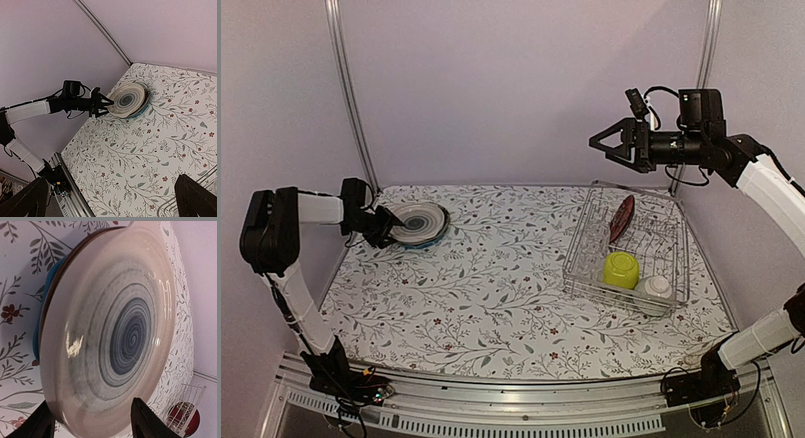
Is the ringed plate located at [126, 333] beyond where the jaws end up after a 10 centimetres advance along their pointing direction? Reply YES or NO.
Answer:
NO
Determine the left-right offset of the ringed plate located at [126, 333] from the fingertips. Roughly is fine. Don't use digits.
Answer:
three centimetres to the right
